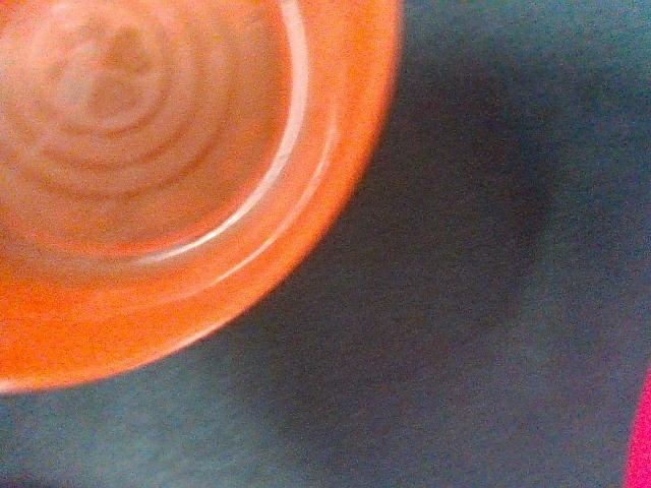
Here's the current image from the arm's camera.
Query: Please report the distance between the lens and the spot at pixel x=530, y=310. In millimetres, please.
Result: Maybe 134 mm.
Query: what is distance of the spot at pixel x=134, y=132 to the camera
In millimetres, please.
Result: Its depth is about 135 mm.
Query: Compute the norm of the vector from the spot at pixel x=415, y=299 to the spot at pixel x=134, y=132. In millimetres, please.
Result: It's about 71 mm.
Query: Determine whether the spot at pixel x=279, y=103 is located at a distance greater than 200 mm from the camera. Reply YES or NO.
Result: NO
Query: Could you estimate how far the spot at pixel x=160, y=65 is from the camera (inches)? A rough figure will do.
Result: Its depth is about 5 in.
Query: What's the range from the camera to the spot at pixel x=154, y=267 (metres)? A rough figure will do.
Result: 0.13 m from the camera.
